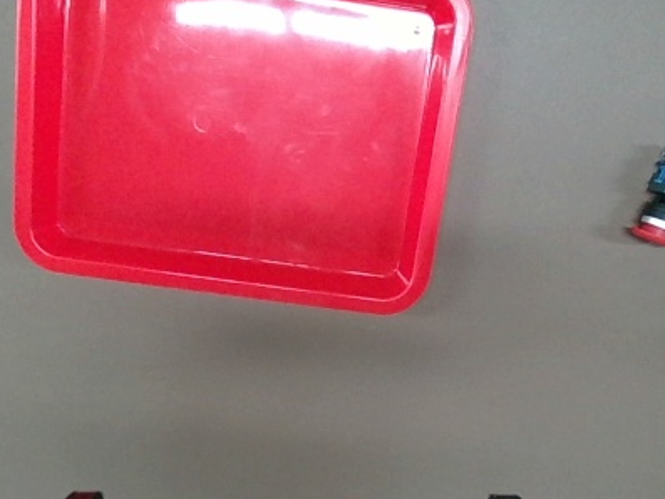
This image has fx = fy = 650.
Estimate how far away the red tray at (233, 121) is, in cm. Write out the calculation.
True size: about 33.3 cm
Edge pixels: (16, 88), (453, 150)
Apparent size = sqrt((453 - 16)^2 + (150 - 88)^2) = 441 px
Distance from the camera = focal length * true size / apparent size = 650 * 33.3 / 441 = 49.1 cm
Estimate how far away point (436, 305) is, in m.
0.556
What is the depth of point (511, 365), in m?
0.569
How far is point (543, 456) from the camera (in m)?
0.590
